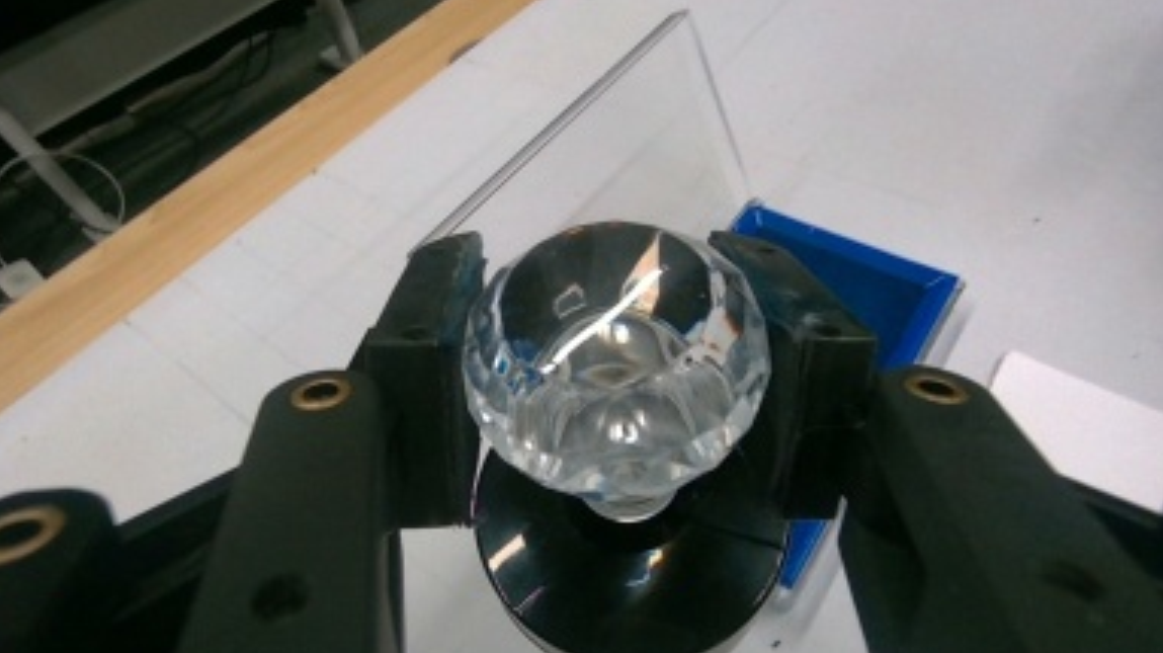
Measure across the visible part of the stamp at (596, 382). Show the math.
True size ~ 4.2 cm
Endpoints: (523, 471), (709, 247)
Size in the image = sqrt((709 - 523)**2 + (471 - 247)**2) = 291 px
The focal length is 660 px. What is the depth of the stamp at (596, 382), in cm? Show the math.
Distance = focal length * true size / size in the image = 660 * 4.2 / 291 = 9.5 cm
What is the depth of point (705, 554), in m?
0.10
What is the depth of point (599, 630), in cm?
9.6
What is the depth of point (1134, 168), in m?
0.28
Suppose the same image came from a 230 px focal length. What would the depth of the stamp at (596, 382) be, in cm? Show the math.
Distance = focal length * true size / size in the image = 230 * 4.2 / 291 = 3.3 cm
